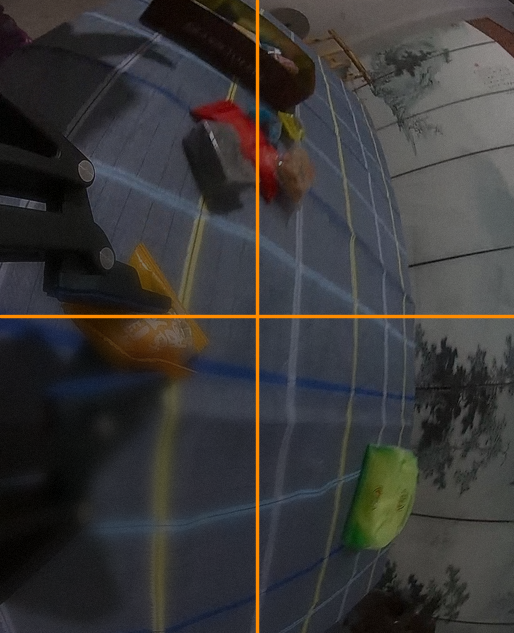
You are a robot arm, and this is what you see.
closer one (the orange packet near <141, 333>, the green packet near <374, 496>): the orange packet
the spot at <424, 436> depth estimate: 85.4 centimeters
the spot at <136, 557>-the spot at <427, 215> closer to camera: the spot at <136, 557>
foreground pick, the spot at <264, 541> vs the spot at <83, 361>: the spot at <83, 361>
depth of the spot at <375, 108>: 140.9 centimeters
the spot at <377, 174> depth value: 55.5 centimeters
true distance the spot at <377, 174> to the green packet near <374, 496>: 61.0 centimeters
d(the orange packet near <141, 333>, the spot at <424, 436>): 107.4 centimeters
